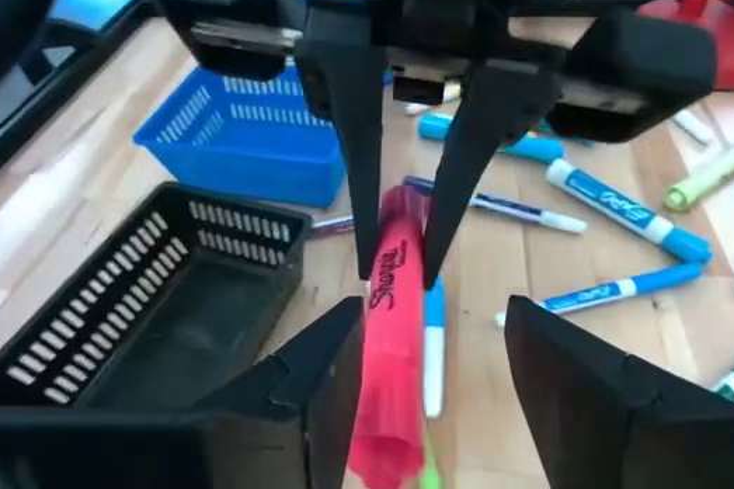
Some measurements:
1. For a robot that picked up the light blue marker at <538, 149>, which way would it carry it to reach the light-blue marker at <681, 243>, left or right in the frame?
right
2. vertically in the picture, does the light-blue marker at <681, 243> go down or up to reach the light blue marker at <538, 149>?
up
